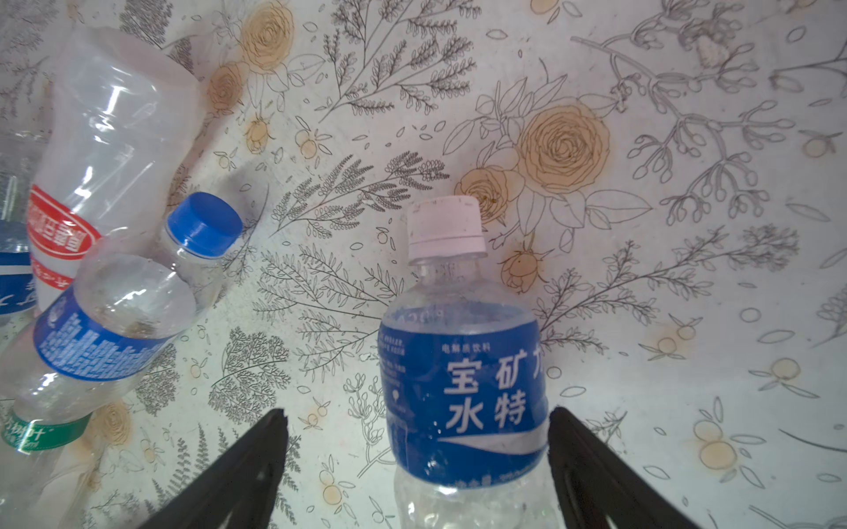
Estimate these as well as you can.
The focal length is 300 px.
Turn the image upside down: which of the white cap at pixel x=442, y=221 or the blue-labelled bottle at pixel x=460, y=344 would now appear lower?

the white cap

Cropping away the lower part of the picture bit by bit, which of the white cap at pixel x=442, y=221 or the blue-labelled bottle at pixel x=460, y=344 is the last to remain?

the white cap

